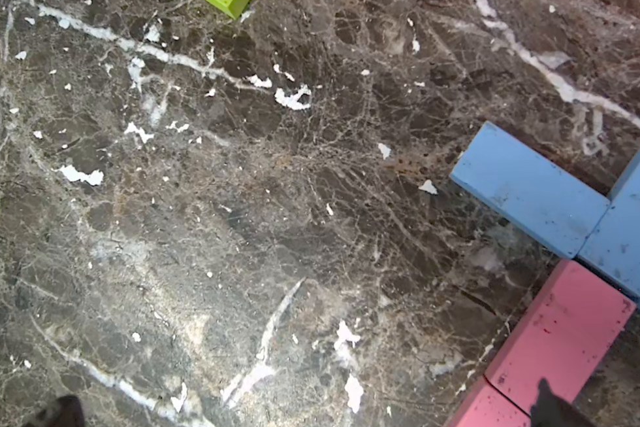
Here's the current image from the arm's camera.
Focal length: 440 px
If the pink block seen at (577, 316) is your reference, is the lime green block seen at (233, 5) up or down in this image? Answer: up
hey, in this photo is the lime green block seen at (233, 5) on the left or right side of the pink block seen at (577, 316)? Answer: left
